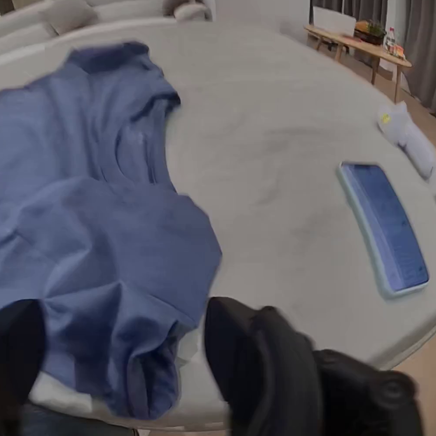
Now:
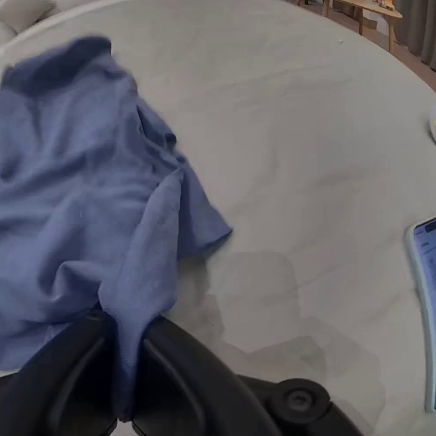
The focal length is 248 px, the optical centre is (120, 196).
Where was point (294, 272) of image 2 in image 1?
[253, 167]
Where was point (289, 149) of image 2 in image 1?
[259, 114]
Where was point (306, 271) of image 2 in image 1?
[261, 167]
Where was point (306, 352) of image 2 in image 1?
[263, 208]
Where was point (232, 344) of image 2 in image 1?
[212, 195]
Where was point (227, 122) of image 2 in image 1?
[221, 98]
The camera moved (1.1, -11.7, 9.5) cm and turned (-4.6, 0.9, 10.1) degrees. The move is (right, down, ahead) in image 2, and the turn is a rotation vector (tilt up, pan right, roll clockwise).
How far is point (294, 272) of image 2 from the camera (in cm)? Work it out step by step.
In image 1: (253, 167)
Lens distortion: too large to triangulate
Estimated depth ≈ 12.6 cm
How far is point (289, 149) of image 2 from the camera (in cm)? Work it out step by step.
In image 1: (259, 114)
Lens distortion: too large to triangulate
Estimated depth ≈ 17.4 cm
